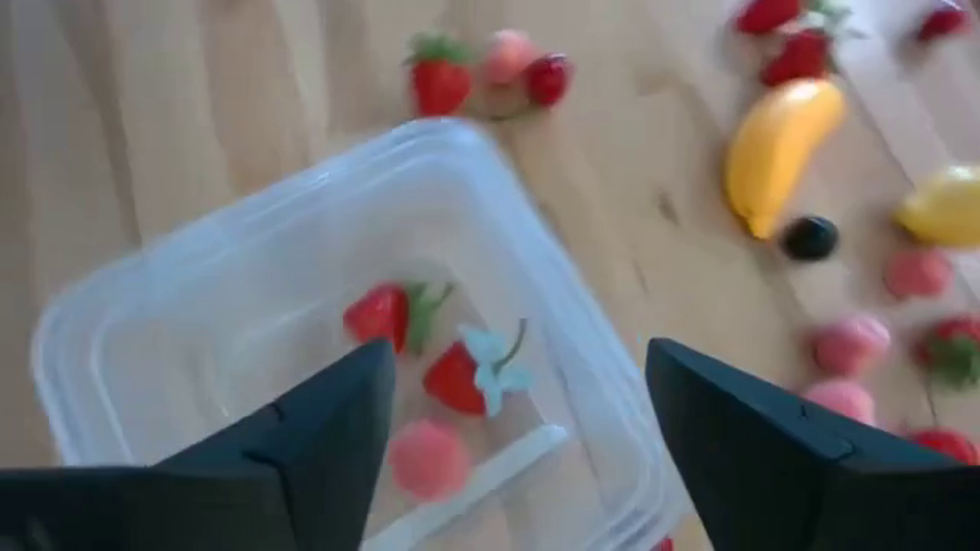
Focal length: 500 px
Say someone nudges the banana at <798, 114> straight away from the middle of the picture. Would it slide right or left?
[A] left
[B] right
B

If the camera image is displayed rotated a half-turn, which side, right or left, would the banana be on relative to the strawberry at <440, 74>?
[A] left
[B] right
A

If this image were rotated 180 degrees, on which side of the strawberry at <440, 74> would the pink berry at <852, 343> be, right or left?
[A] left
[B] right
A

Turning the image 90 degrees counterclockwise, in which half would the pink berry land, top or bottom?
[A] bottom
[B] top
B

